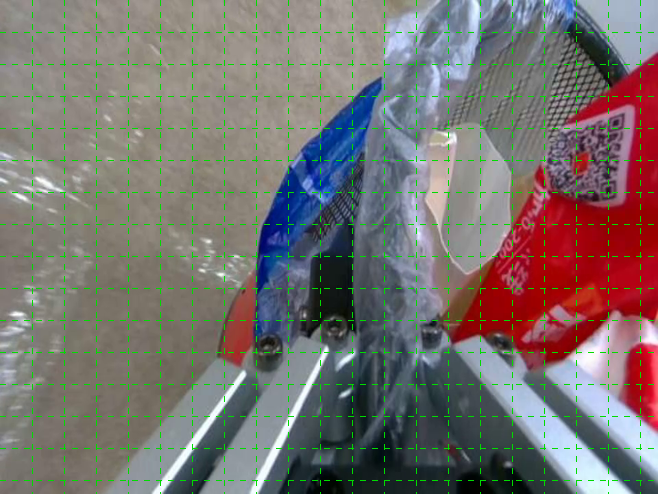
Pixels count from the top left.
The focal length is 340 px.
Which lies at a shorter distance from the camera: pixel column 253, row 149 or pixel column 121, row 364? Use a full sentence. Of the two, pixel column 253, row 149 and pixel column 121, row 364, the one nearest the camera is pixel column 121, row 364.
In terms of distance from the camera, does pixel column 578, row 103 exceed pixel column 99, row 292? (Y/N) N
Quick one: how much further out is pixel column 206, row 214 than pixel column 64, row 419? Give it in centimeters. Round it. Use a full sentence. Depth-wise, pixel column 206, row 214 exceeds pixel column 64, row 419 by 11 cm.
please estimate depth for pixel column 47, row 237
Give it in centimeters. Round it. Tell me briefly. Pixel column 47, row 237 is at a depth of 31 cm.
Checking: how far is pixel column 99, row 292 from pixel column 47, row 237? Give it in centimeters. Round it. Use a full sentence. The estimated distance from pixel column 47, row 237 to pixel column 99, row 292 is 6 cm.
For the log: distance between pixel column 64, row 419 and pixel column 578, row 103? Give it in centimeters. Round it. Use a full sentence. Pixel column 578, row 103 lies at a distance from pixel column 64, row 419 of about 41 cm.
